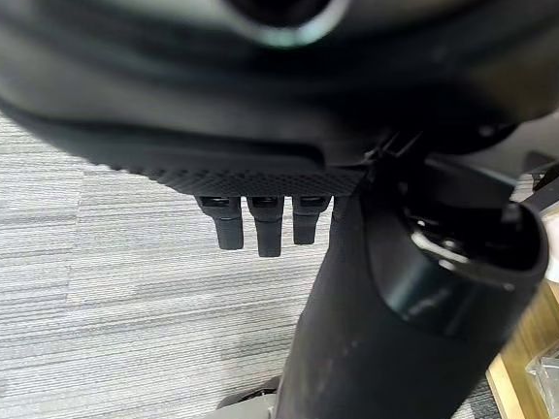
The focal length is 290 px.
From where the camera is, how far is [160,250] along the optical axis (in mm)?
570

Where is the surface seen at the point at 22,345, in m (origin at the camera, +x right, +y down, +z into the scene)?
(-0.427, 0.228, 0.505)

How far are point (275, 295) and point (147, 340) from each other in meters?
0.232

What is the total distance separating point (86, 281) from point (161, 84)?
608 millimetres

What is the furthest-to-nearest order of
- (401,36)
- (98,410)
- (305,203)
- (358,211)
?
(98,410)
(305,203)
(358,211)
(401,36)

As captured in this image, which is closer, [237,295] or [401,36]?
[401,36]

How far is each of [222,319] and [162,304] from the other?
111 mm

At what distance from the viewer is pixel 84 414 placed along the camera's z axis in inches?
18.84

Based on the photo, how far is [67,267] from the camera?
55.1 cm

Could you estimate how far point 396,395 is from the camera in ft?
0.195

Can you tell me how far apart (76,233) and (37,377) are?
0.804 feet

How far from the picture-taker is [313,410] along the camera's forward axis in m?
0.074

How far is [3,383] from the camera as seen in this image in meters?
0.484

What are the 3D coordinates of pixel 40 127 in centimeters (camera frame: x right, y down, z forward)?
(-4.5, -1.5, 6.0)

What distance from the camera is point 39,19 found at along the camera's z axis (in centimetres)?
4.5

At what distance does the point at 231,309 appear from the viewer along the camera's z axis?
0.542 metres

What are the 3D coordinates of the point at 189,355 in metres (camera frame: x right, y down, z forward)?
(-0.157, 0.257, 0.516)

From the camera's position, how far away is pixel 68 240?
22.30 inches

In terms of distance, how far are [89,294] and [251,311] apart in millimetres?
286

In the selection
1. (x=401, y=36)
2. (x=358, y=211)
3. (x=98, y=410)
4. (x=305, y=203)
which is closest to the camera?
(x=401, y=36)

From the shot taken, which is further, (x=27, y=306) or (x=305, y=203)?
(x=27, y=306)

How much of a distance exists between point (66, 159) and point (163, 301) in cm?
34.4

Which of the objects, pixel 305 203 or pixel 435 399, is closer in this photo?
pixel 435 399
